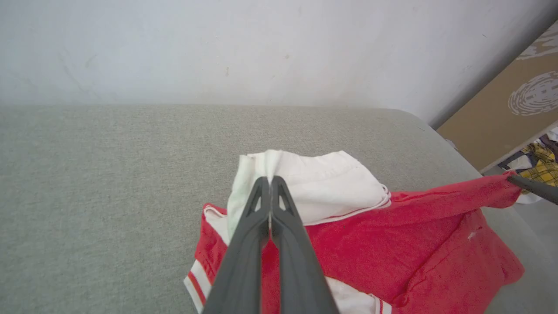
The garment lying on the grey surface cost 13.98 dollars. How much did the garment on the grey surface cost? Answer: 13.98 dollars
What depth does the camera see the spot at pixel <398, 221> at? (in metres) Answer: 0.268 meters
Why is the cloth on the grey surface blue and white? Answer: It's actually red and white.
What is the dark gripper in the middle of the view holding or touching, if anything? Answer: It seems to be gripping the fabric.
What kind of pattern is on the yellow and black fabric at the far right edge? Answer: Plaid
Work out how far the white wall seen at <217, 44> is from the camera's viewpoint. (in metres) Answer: 0.391 meters
